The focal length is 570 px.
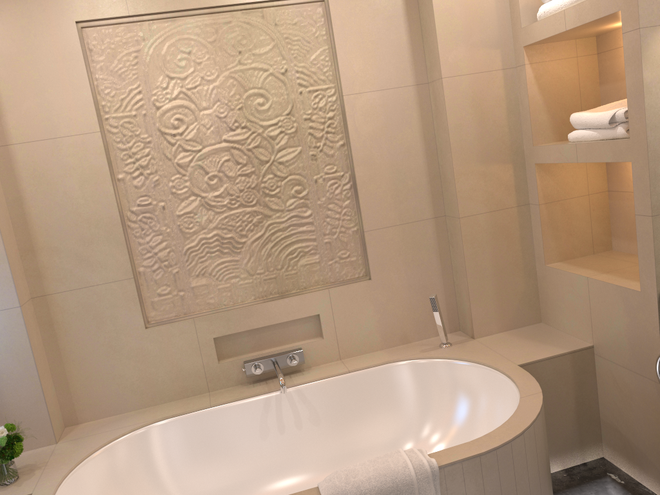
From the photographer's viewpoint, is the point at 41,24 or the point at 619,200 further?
the point at 619,200

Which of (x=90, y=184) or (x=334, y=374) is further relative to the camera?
(x=334, y=374)

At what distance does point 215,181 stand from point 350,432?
50.5 inches

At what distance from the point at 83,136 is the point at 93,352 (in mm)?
935

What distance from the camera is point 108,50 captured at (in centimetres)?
240

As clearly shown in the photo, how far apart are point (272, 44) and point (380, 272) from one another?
1167 mm

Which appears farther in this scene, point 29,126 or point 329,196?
point 329,196

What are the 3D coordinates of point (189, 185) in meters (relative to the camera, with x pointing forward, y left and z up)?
(2.54, 0.63, 0.28)

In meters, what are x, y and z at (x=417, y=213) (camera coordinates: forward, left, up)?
(2.78, -0.42, 0.16)

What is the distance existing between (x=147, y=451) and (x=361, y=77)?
1.89 metres

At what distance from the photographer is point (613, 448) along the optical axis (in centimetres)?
249

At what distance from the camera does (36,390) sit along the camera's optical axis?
2340 mm

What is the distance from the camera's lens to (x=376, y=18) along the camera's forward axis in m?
2.61

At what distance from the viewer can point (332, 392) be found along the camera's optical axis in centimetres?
261

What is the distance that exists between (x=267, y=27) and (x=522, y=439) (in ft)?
6.44

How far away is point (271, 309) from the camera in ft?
8.78

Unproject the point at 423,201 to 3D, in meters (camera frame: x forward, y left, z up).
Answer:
(2.78, -0.46, 0.22)

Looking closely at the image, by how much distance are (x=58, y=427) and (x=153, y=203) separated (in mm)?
1039

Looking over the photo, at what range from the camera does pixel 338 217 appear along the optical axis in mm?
2717

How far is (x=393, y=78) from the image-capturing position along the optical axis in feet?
8.75

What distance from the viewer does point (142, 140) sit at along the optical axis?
97.4 inches
